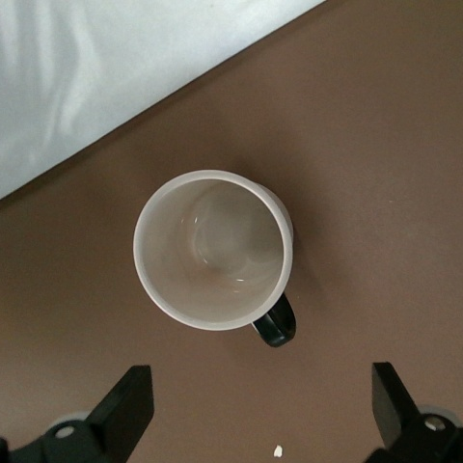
Question: If the image is split into two equal columns numbered 0 and 1 from the left, which holds the cloth located at (x=74, y=87), column 0 or column 1?
Answer: column 0

Question: Imagine arms parked at each side of the frame. Which arm, right or left, would need to stretch more to reach the cloth located at (x=74, y=87)?
Answer: right

Question: Taking the gripper as zero, is the mug's sideways error toward the camera's right or left?
Answer: left

